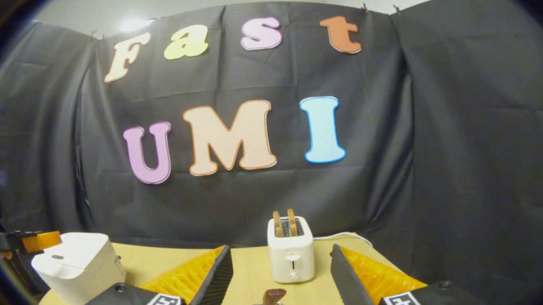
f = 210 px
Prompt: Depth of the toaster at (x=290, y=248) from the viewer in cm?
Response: 47.5 cm

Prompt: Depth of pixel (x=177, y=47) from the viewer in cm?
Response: 84.1 cm

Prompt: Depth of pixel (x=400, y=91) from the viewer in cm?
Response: 85.2 cm

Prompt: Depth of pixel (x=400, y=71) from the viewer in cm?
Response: 83.8 cm

